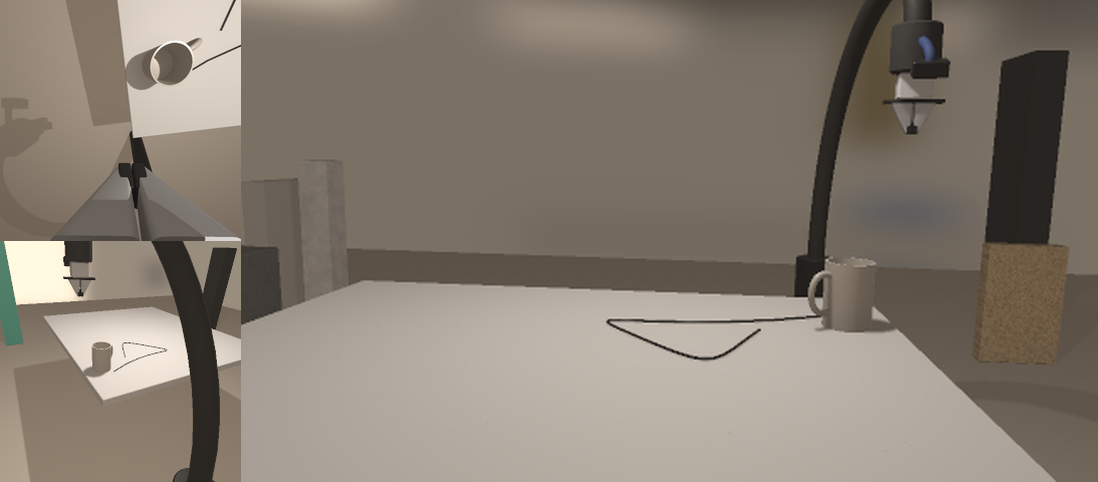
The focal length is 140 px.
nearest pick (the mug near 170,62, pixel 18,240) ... the mug near 170,62
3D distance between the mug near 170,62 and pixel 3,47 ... 44.0 inches
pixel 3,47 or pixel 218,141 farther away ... pixel 218,141
